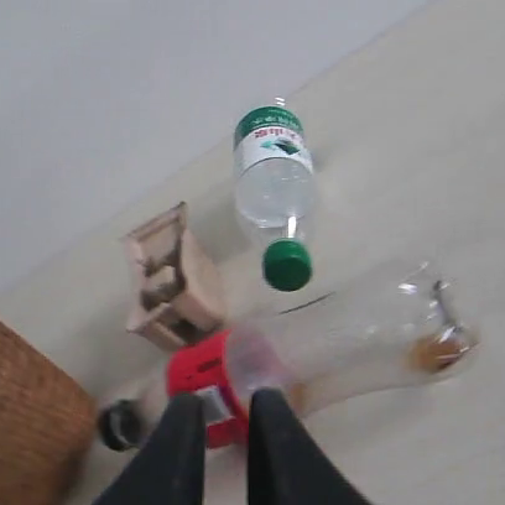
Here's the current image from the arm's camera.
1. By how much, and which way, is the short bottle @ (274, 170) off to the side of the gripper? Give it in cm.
right 3.9 centimetres
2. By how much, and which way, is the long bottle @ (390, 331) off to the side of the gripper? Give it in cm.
right 9.8 centimetres
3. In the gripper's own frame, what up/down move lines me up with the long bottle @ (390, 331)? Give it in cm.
down 8.4 centimetres
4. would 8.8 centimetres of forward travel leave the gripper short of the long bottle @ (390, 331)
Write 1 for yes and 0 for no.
1
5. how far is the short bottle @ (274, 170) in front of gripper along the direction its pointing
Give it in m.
0.346 metres
